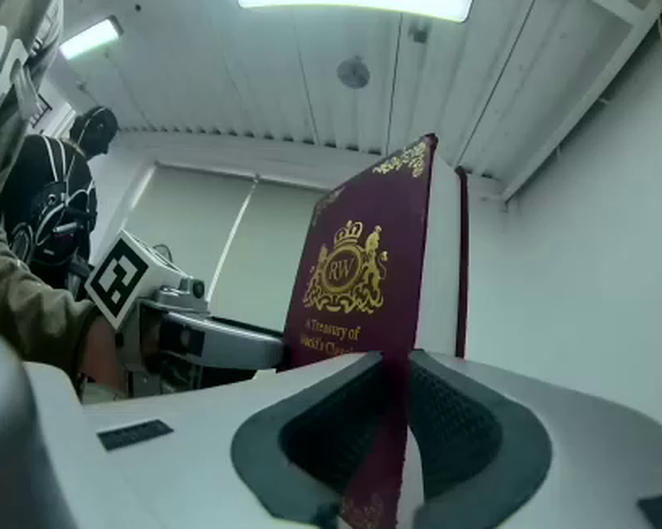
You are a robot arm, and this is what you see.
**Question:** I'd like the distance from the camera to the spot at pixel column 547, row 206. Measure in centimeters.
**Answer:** Along the camera's viewing axis, the spot at pixel column 547, row 206 is 136.9 centimeters out.

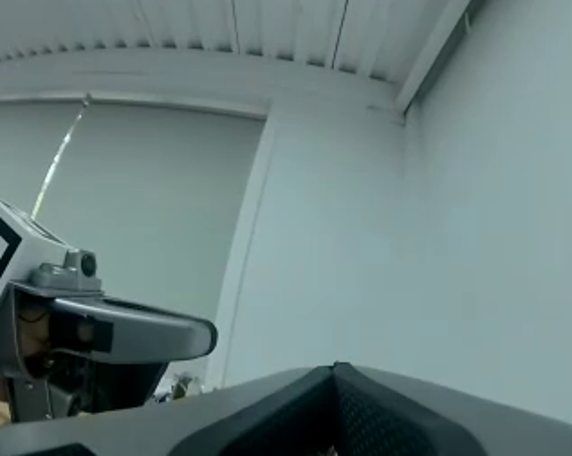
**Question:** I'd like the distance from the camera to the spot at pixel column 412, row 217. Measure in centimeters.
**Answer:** Along the camera's viewing axis, the spot at pixel column 412, row 217 is 149.4 centimeters out.

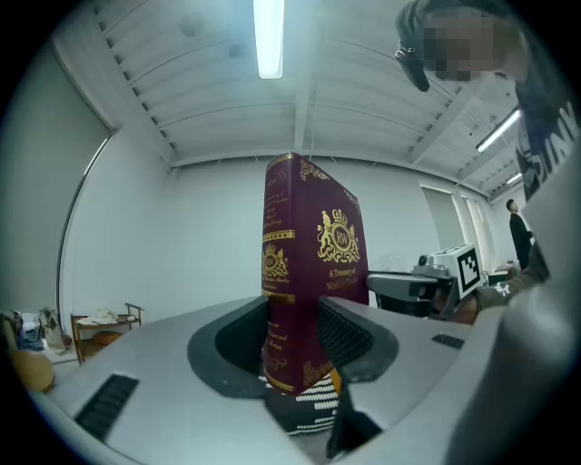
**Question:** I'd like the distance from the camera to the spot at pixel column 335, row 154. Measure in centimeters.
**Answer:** Along the camera's viewing axis, the spot at pixel column 335, row 154 is 164.8 centimeters out.

